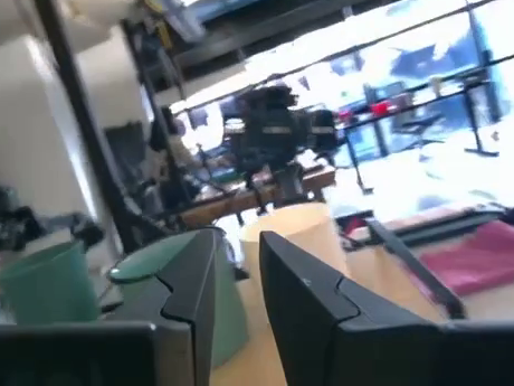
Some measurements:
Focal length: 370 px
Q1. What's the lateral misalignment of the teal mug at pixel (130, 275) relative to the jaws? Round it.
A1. Left by 8cm

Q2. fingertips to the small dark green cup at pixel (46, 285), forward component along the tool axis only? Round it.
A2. 18cm

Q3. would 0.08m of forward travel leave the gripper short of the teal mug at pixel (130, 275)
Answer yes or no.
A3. Yes

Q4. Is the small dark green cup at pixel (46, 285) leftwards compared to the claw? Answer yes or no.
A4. Yes

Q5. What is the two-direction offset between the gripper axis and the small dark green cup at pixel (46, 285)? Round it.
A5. Left by 16cm, down by 15cm

